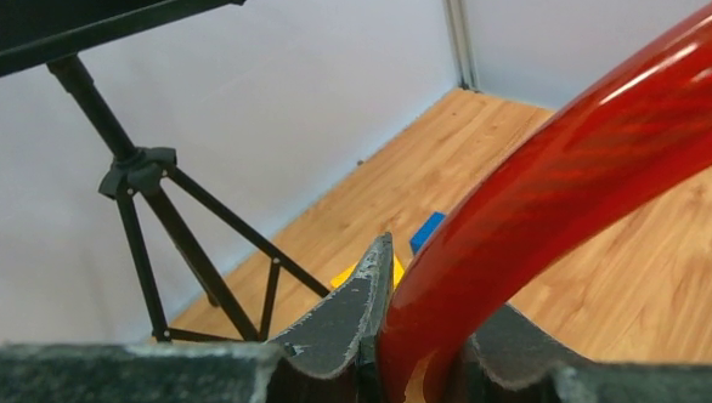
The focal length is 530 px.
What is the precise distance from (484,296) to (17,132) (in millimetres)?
662

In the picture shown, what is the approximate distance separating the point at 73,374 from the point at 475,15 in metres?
1.015

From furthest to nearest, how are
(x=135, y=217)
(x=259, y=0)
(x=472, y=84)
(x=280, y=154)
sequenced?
(x=472, y=84)
(x=280, y=154)
(x=259, y=0)
(x=135, y=217)

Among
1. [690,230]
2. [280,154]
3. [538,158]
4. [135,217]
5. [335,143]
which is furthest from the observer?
[335,143]

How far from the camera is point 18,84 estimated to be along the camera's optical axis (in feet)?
1.940

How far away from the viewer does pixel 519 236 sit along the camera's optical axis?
0.057 m

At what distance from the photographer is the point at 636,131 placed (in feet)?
0.153

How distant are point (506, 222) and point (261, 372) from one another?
33 mm

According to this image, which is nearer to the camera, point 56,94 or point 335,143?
point 56,94

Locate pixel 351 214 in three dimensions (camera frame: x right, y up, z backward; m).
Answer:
(-0.004, -0.020, -0.832)

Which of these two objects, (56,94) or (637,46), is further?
(637,46)

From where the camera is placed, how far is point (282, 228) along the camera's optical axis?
0.854 meters

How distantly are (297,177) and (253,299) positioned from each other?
0.211m

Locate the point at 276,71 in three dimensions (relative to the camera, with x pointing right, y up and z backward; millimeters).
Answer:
(-114, 191, -782)

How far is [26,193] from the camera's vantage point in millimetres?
627

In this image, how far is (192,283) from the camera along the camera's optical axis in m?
0.795

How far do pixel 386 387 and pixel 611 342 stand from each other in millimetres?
540

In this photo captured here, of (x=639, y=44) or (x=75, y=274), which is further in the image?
(x=639, y=44)

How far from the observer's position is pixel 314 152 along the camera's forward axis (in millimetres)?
874

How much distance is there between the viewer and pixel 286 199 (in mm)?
867

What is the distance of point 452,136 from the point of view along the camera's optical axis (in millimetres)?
912

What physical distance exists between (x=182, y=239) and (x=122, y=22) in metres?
0.229

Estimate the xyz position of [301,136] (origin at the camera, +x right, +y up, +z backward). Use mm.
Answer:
(-83, 103, -846)
